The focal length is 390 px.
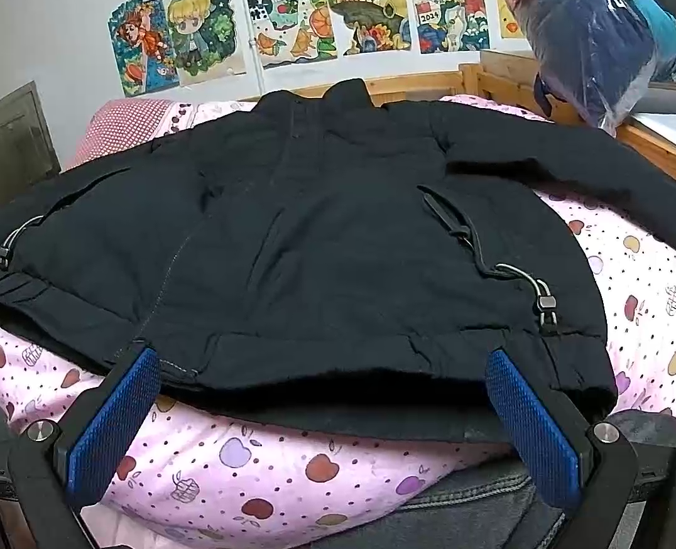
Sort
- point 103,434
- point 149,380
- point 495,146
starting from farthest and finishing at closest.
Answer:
point 495,146
point 149,380
point 103,434

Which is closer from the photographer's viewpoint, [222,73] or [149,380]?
[149,380]

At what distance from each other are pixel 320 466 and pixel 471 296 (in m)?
0.12

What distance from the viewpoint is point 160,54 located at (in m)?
1.08

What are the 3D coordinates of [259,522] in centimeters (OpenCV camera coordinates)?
(-4.3, 14.7, 18.9)

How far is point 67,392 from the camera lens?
0.641 ft

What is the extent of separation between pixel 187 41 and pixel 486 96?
0.99 meters

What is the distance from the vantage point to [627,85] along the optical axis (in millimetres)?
361

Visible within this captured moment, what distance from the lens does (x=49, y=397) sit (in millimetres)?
192

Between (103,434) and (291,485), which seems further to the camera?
(291,485)

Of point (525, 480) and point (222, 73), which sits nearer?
point (525, 480)

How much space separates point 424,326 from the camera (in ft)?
0.63

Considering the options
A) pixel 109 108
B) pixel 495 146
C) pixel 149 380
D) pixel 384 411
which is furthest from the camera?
pixel 109 108

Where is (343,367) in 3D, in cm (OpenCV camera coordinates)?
(0.3, 4.3, 17.6)

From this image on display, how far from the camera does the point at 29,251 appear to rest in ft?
0.77

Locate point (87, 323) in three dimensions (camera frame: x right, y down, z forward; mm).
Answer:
(-152, 34, 200)

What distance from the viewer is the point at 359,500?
19.2 centimetres

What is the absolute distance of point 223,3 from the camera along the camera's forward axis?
0.98m

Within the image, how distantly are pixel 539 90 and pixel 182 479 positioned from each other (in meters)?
0.71

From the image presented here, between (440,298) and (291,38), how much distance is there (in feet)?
3.79

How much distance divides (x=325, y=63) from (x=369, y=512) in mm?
1214

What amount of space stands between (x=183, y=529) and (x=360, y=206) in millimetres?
258

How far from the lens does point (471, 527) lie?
18.9cm
